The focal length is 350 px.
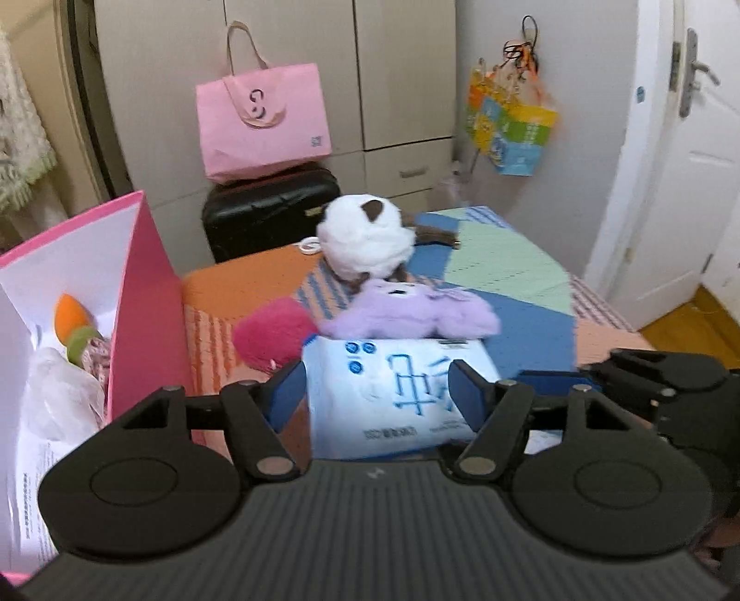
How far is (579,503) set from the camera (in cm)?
4.2

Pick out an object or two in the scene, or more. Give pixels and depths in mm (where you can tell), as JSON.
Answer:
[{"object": "white door", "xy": [685, 185]}, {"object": "black suitcase", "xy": [273, 208], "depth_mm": 777}, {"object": "pink bag", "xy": [264, 120], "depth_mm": 738}, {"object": "purple plush", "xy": [412, 315], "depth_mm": 215}, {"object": "pink box", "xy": [148, 296], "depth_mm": 185}, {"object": "magenta plush", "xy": [273, 335], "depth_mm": 217}]

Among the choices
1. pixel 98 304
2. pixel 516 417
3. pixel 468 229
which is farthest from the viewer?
pixel 468 229

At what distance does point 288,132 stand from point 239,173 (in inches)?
6.11

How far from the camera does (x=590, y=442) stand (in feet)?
0.20

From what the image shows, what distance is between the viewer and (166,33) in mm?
573

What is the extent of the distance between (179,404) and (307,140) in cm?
80.6

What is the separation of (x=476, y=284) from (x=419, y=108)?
909mm

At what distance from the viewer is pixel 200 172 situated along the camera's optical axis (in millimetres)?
844

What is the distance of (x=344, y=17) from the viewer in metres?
0.74

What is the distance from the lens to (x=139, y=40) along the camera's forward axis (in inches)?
21.48

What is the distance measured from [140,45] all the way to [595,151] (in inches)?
44.07

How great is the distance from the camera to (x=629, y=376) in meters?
0.14

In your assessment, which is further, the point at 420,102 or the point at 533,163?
the point at 420,102

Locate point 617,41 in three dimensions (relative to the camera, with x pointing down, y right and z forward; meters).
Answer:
(-0.488, 0.487, 0.422)

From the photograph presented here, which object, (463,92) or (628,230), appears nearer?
(628,230)

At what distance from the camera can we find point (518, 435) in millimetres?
72

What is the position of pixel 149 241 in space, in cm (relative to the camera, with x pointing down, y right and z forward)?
(-3.4, -17.2, 22.4)
